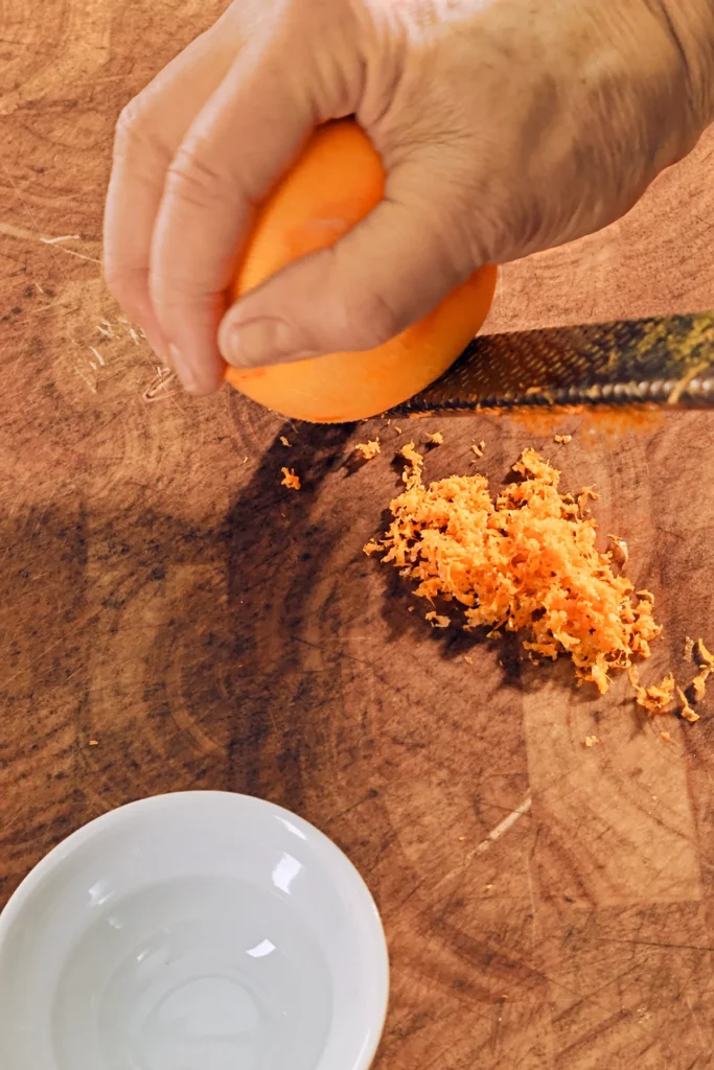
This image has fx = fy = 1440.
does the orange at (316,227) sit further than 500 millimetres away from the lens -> No
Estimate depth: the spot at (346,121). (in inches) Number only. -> 12.7
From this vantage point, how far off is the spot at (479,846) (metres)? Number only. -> 0.414
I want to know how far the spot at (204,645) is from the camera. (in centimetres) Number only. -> 43.3
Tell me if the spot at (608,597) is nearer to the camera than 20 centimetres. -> No
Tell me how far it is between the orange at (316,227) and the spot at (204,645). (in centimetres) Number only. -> 15.9
